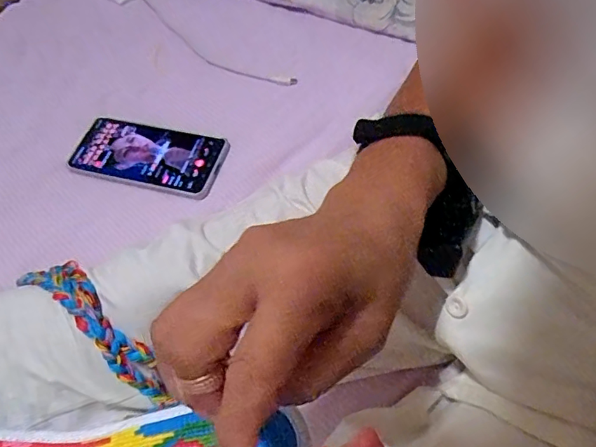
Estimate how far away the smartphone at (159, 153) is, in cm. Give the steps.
Edge pixels: (77, 144), (218, 172)
True size parallel to the image plane ~ 15.4 cm
Size in pixels = sqrt((218 - 77)**2 + (172 - 144)**2) = 144 px
Focal length ~ 480 px
Distance = focal length * true size / size in pixels = 480 * 15.4 / 144 = 51.3 cm
